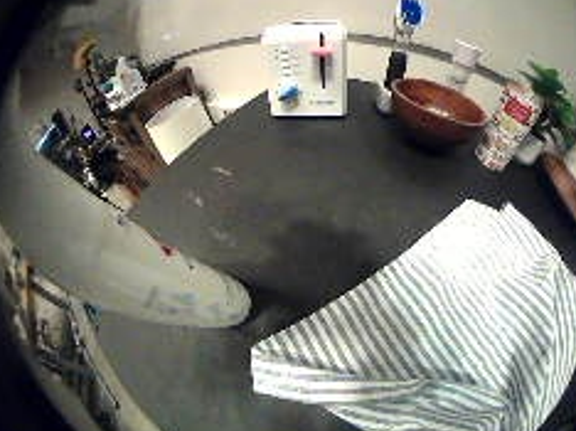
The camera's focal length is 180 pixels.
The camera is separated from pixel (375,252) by 19.5 centimeters.
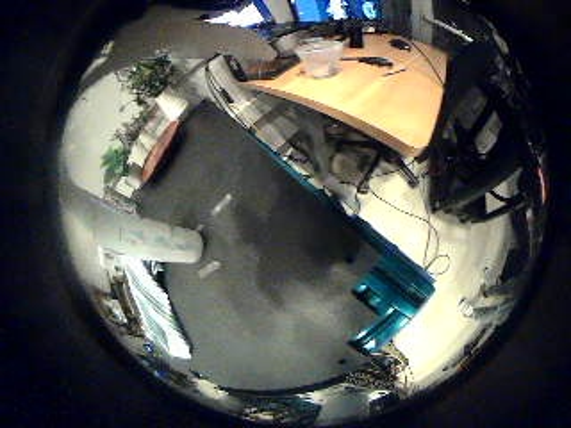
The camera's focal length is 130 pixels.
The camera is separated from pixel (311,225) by 13.6 centimeters.
